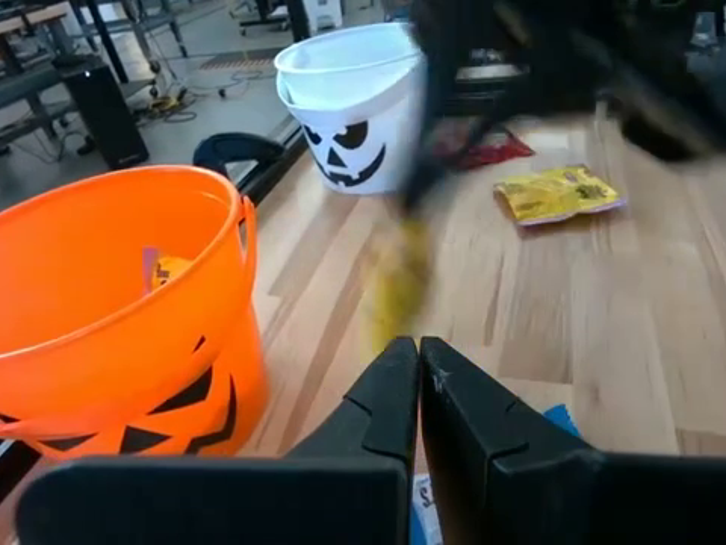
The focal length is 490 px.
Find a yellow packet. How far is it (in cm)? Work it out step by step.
Pixel: (548, 196)
Opposite edges: (506, 203), (608, 186)
Span in pixels = sqrt((608 - 506)^2 + (203 - 186)^2) = 103 px
Real span: about 8.1 cm
Depth = focal length * real span / span in pixels = 490 * 8.1 / 103 = 38.5 cm
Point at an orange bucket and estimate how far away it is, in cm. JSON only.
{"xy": [108, 365], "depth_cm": 17.2}
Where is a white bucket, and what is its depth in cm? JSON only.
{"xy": [347, 73], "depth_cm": 36.9}
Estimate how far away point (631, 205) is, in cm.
37.2
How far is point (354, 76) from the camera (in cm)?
36.9
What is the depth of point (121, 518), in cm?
3.5
